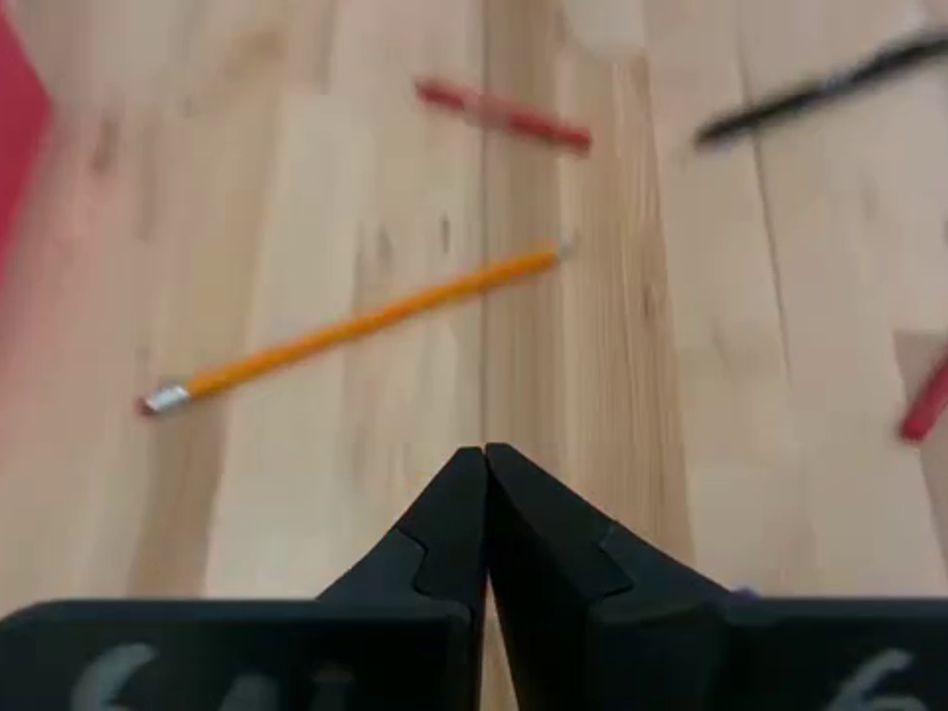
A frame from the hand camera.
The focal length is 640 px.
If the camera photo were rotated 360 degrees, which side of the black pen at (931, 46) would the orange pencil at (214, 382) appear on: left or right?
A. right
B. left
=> B
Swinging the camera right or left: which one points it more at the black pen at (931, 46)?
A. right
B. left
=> A
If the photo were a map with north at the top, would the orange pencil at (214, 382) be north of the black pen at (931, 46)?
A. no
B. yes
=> A
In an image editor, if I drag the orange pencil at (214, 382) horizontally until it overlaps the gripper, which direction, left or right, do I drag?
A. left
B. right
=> B
